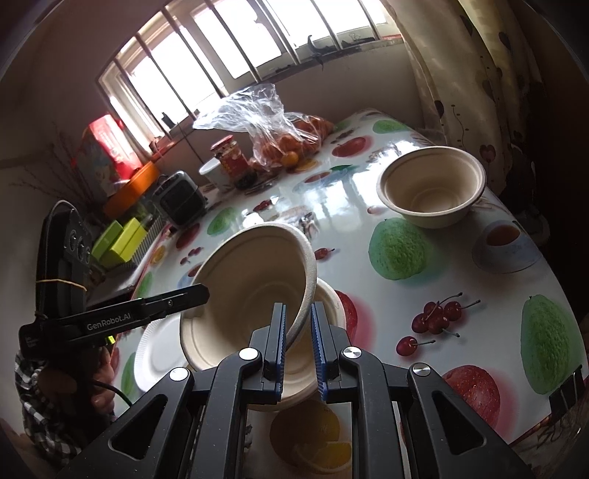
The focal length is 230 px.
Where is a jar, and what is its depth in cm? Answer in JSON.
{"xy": [225, 150], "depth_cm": 47.8}
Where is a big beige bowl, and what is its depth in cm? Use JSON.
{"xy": [432, 185], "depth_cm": 24.6}
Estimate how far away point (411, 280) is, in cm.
20.0
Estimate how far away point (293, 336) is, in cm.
11.9
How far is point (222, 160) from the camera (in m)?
0.49
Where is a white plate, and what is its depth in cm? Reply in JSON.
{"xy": [160, 353], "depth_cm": 28.7}
